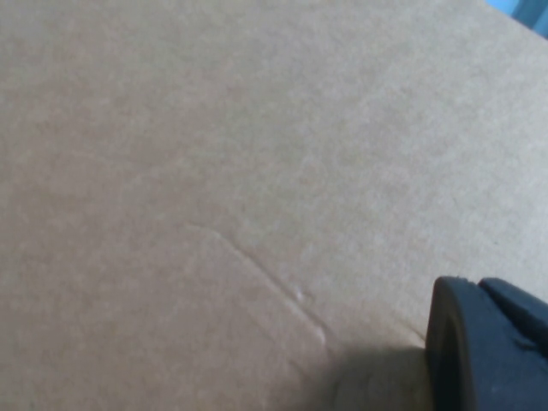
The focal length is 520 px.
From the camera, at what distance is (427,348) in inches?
4.65

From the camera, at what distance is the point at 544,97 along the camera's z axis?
0.170 meters

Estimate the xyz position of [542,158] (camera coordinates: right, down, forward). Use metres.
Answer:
(0.080, -0.016, 0.153)

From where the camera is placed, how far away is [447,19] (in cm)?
18.5

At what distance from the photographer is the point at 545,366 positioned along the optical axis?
0.079 meters

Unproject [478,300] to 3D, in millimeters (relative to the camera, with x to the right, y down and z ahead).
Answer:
(40, 17, 99)

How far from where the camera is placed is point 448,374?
0.332 ft

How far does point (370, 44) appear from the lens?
171 mm

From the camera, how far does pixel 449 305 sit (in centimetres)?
10.2

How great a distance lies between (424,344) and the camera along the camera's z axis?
11.8 cm

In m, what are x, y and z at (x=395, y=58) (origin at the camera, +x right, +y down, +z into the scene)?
(0.041, -0.050, 0.169)

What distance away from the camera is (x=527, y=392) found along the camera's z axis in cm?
7.1
